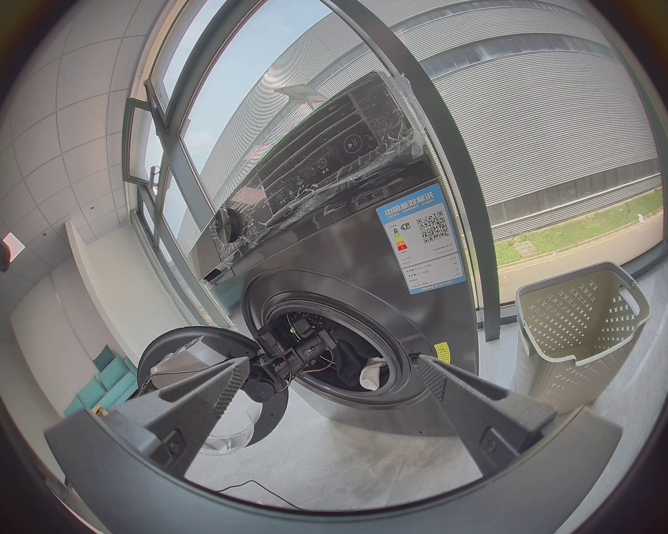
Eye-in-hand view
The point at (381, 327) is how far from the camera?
10.4 inches

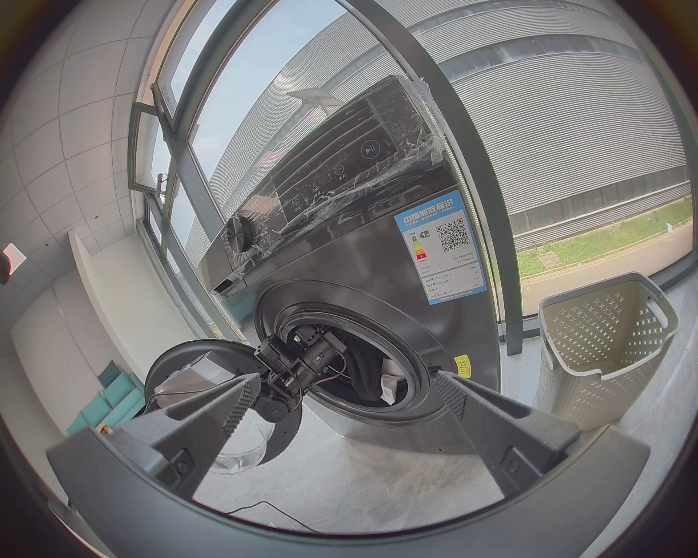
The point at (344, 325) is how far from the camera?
11.5 inches

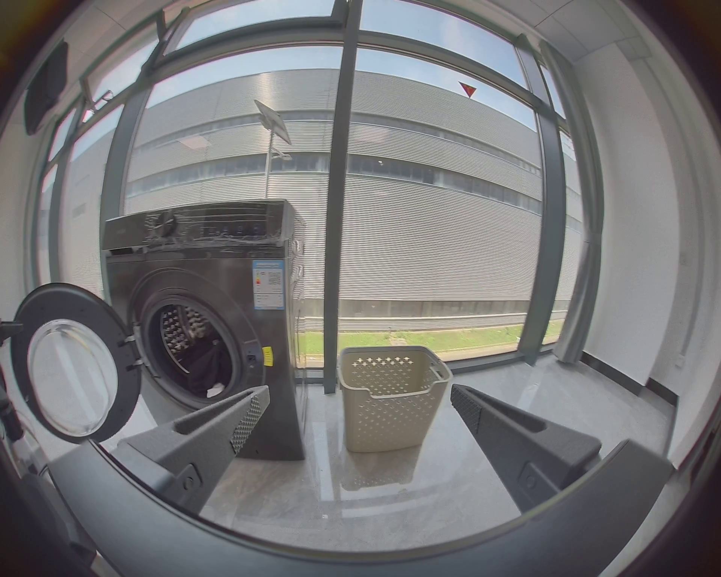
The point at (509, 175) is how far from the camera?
36.6 inches

